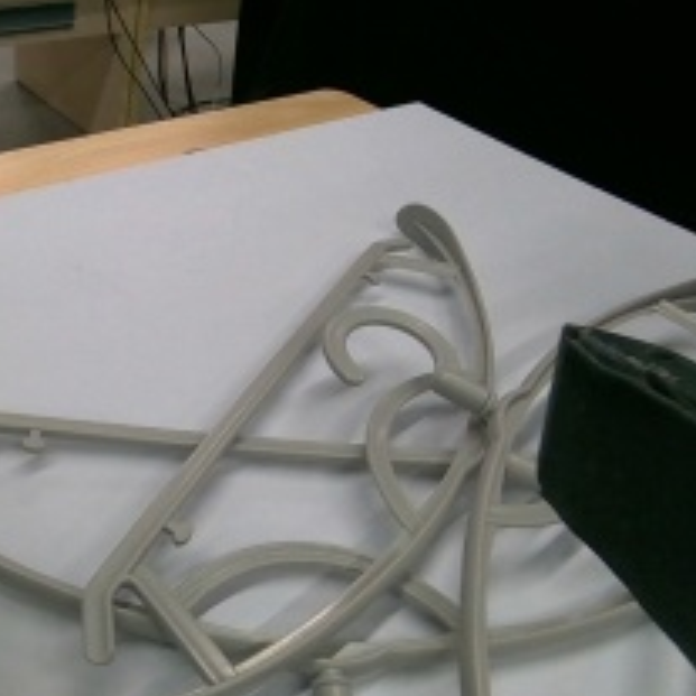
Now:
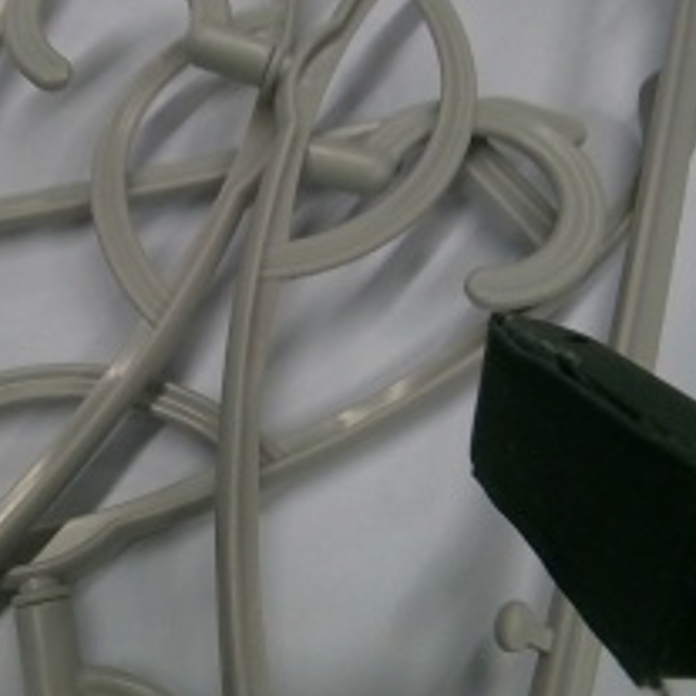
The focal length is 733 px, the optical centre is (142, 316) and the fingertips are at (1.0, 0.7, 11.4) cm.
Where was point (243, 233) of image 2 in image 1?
[469, 494]
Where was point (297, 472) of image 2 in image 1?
[500, 654]
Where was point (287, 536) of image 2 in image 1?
[495, 694]
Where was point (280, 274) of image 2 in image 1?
[497, 522]
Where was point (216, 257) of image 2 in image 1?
[451, 504]
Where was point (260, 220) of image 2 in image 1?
[483, 486]
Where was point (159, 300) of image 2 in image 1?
[415, 521]
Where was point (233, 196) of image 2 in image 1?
[462, 471]
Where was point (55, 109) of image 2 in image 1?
[328, 398]
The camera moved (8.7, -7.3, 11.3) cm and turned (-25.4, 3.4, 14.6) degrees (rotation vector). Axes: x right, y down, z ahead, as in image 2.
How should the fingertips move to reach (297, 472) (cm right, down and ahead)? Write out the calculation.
Match in image 1: (500, 654)
Lens distortion: small
With the camera's turn undone = (500, 654) rotated by (25.4, -3.4, -14.6) degrees = (452, 223)
Parallax in y = 223 − 472 = -249 px
Pixels from centre = 223 − 316 = -93 px
Depth = (focal length × move down − pixels from centre × move ahead) / parallax = (733 × (-7.3) − (-93) × 11.3) / (-249) = (-5350.9 − (-1050.9)) / (-249) = -4300 / (-249) = 17.3 cm
Right of the camera = (x − centre x) × depth / focal length = (297 − 142) × 17.3 / 733 = 3.7 cm
Down from the camera = (y − centre y) × depth / focal length = (472 − 316) × 17.3 / 733 = 3.7 cm
From the fingertips = (right, down, depth) − fingertips = (3.7, 3.7, 17.3) − (1.0, 0.7, 11.4) = (2.7, 3.0, 5.9) cm
Between the fingers? no
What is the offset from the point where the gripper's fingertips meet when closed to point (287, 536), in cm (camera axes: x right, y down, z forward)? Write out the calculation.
Match in image 1: (495, 694)
Lens distortion: small
With the camera's turn undone = (495, 694) rotated by (25.4, -3.4, -14.6) degrees = (450, 257)
Parallax in y = 257 − 536 = -279 px
Pixels from centre = 257 − 316 = -59 px
Depth = (focal length × move down − pixels from centre × move ahead) / parallax = (733 × (-7.3) − (-59) × 11.3) / (-279) = (-5350.9 − (-666.7)) / (-279) = -4684.2 / (-279) = 16.8 cm
Right of the camera = (x − centre x) × depth / focal length = (287 − 142) × 16.8 / 733 = 3.3 cm
Down from the camera = (y − centre y) × depth / focal length = (536 − 316) × 16.8 / 733 = 5.0 cm
From the fingertips = (right, down, depth) − fingertips = (3.3, 5.0, 16.8) − (1.0, 0.7, 11.4) = (2.3, 4.3, 5.4) cm
Between the fingers? no
